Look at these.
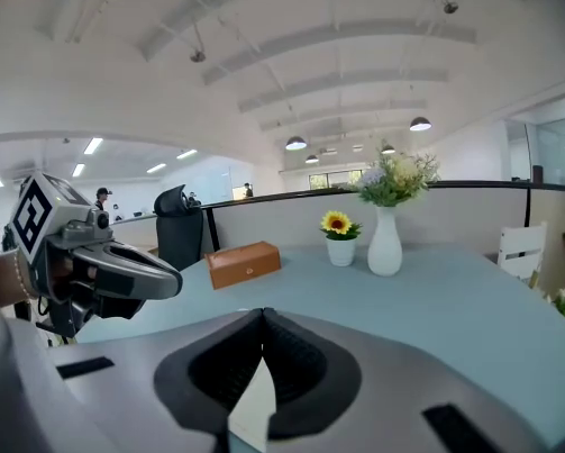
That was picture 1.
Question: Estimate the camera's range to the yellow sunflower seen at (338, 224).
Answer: 0.55 m

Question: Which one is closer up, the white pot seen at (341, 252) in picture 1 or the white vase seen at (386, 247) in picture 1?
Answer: The white vase

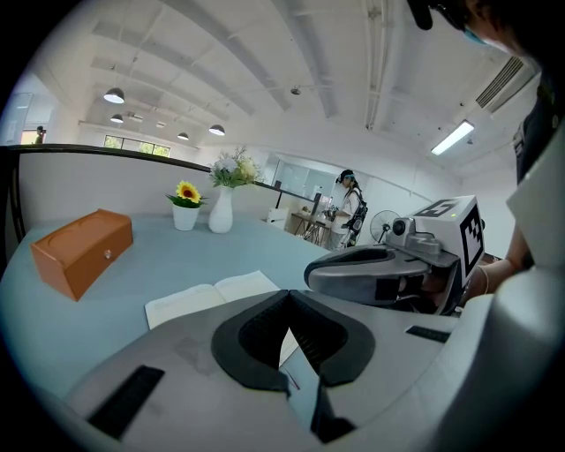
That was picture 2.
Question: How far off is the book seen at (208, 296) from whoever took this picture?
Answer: 0.23 m

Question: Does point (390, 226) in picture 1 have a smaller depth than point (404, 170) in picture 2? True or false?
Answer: True

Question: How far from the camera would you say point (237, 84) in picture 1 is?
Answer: 2.90 m

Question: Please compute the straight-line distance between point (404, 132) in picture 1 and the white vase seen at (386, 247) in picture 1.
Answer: 6.43 m

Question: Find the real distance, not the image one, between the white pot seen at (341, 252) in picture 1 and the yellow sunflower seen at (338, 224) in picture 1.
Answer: 0.09 m

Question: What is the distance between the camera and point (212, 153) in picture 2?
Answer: 4.65 m

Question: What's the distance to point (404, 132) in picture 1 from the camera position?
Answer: 4.62 m

